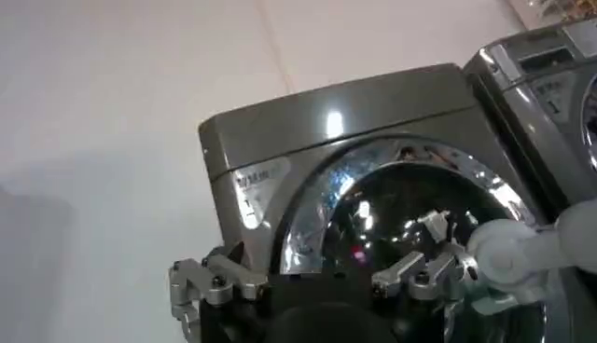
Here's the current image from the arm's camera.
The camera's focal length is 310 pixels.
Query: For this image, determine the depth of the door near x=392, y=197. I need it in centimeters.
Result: 65.8 cm
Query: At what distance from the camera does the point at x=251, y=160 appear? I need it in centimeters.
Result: 63.0 cm
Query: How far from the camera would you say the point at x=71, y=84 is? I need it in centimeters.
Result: 149.8 cm
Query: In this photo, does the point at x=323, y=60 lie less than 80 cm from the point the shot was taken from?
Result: no
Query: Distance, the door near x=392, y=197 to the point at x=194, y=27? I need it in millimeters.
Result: 1595 mm
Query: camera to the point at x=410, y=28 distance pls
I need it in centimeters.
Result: 196.1 cm
